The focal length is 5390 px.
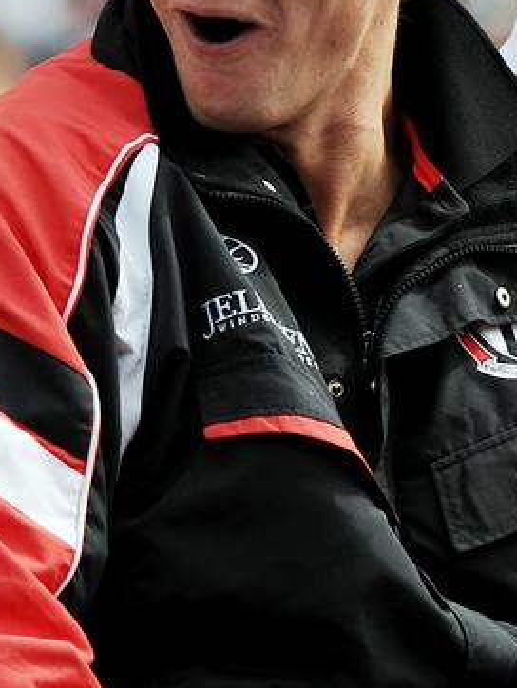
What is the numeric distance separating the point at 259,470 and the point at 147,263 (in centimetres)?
20

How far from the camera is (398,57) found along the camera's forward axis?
17.5ft

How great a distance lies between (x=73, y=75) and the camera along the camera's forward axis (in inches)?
189

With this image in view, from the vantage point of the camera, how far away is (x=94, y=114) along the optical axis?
4669 mm

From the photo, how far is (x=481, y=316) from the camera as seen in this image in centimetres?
486

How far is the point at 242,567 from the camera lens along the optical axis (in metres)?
4.47

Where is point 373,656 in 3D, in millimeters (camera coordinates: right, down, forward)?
(96, 262, 4512)

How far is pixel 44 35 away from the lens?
16.6 metres

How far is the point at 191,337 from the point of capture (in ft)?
14.9

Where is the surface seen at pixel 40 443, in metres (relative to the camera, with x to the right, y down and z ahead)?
(-0.17, 0.08, 4.30)

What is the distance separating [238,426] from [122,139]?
29 cm

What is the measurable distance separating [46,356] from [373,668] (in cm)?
42

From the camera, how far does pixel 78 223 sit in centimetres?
445

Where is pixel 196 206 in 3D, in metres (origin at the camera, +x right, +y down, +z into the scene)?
(-0.05, -0.12, 4.64)

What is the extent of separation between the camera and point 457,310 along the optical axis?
4854mm

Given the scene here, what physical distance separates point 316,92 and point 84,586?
709mm
